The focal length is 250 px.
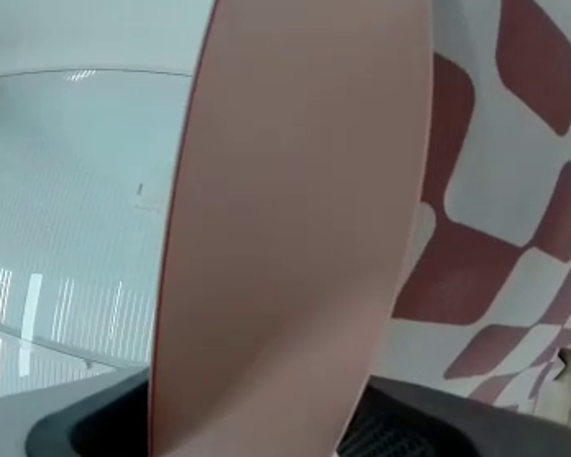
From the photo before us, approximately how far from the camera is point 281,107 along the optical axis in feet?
0.17

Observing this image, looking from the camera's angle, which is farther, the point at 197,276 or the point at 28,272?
the point at 28,272

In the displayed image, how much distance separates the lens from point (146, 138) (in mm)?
792

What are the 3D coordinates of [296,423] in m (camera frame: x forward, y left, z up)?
(0.057, -0.004, -0.053)

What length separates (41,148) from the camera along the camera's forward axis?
2.271 ft

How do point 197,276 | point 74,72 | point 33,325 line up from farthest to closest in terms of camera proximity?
point 74,72 > point 33,325 > point 197,276

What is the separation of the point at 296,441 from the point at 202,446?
2.7cm

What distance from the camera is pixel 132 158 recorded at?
764 mm

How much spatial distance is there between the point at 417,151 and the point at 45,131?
1252 millimetres

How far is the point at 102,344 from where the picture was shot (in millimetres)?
594

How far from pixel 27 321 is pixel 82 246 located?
1.128 feet

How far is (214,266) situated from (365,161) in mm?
40

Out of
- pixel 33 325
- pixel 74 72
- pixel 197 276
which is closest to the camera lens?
pixel 197 276

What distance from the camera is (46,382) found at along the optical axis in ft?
1.60

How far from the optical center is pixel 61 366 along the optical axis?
20.50 inches

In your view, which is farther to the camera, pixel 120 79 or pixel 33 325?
pixel 120 79

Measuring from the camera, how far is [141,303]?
2.174ft

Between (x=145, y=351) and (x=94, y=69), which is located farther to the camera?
(x=94, y=69)

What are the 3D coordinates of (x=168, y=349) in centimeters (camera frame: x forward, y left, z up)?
(5.0, 2.7, -2.9)

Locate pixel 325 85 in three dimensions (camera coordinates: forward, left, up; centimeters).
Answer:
(5.1, -0.9, 3.1)

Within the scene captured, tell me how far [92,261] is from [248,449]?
0.86 meters

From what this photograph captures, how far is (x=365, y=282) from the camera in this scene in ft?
0.18

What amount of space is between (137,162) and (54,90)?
625mm
